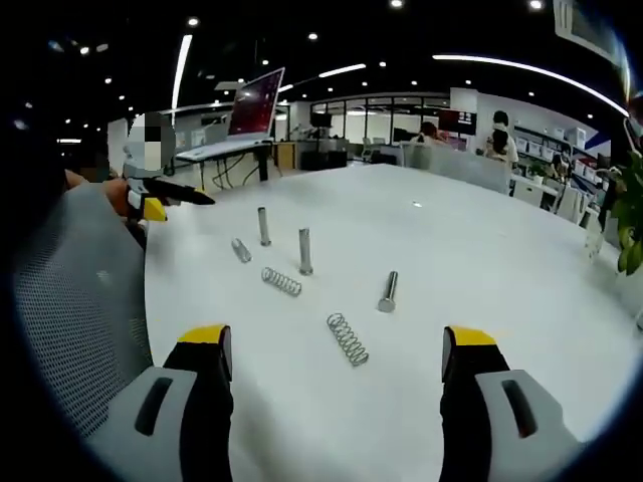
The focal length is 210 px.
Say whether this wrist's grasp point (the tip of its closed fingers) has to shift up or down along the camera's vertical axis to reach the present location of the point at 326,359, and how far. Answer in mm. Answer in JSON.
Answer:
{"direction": "down", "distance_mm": 37}

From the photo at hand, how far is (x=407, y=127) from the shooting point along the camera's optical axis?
4472 millimetres

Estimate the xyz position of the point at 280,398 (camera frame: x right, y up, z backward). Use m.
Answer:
(-0.035, -0.116, -0.117)

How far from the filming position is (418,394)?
11.5 cm

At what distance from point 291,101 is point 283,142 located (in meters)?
1.295

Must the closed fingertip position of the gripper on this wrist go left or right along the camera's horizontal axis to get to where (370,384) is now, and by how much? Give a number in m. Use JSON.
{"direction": "right", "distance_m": 0.026}

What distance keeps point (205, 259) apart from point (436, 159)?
3.826 ft

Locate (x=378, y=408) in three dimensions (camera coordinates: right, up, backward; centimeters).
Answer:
(3.4, -12.0, -11.0)

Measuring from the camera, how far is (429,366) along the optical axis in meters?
0.136

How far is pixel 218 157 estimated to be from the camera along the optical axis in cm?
48.7

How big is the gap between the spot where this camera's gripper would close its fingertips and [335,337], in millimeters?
53

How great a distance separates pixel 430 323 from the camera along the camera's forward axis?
0.586ft

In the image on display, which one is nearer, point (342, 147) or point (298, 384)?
point (298, 384)

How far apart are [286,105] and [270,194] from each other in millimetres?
5501

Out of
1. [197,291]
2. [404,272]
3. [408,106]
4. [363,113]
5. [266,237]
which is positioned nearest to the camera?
[197,291]

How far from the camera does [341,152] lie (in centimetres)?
464.4

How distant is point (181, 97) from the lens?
360.5 centimetres

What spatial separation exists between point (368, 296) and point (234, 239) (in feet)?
0.723

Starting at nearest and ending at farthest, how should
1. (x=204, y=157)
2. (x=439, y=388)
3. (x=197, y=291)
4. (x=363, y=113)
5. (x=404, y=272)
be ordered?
(x=439, y=388) → (x=197, y=291) → (x=404, y=272) → (x=204, y=157) → (x=363, y=113)

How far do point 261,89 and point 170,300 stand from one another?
69.7cm

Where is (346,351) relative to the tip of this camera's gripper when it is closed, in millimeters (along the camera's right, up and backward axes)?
(9, -33, -32)

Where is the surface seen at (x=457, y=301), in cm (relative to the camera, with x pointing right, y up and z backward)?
(14.5, -7.4, -20.2)

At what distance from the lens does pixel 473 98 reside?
2933mm

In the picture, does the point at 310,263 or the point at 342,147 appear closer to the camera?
the point at 310,263

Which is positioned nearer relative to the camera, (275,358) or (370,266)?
(275,358)

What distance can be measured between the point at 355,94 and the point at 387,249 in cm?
575.7

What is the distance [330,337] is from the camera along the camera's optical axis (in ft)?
0.562
